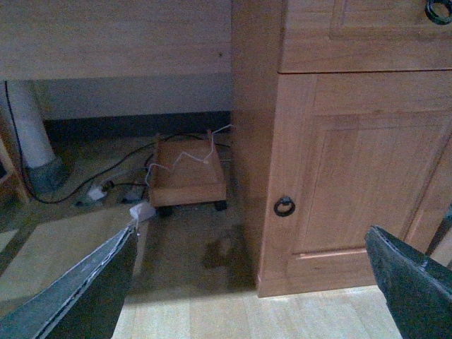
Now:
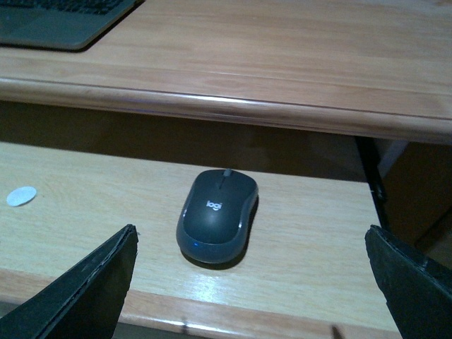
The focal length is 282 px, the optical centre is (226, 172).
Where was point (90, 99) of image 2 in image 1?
out of view
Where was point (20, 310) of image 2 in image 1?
on the gripper
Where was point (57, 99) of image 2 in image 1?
out of view
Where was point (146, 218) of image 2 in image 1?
out of view
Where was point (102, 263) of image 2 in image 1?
on the gripper
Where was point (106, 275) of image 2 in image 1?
on the gripper
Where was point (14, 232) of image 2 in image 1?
out of view
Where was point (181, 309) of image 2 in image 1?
out of view
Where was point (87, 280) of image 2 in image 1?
on the gripper
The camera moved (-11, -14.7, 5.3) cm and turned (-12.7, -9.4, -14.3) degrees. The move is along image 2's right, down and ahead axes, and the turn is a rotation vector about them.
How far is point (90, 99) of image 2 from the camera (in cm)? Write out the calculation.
In image 1: out of view, so can't triangulate
Estimated depth ≈ 25.2 cm
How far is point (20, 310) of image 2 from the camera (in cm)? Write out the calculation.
In image 1: it moves with the camera, so can't triangulate
Estimated depth ≈ 6.3 cm
